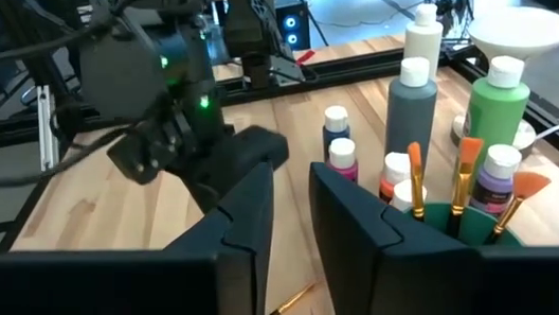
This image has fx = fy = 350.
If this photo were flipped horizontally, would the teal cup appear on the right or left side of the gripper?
Left.
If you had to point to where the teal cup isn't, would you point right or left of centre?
Left.
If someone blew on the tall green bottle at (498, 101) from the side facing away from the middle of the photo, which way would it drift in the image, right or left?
Left.
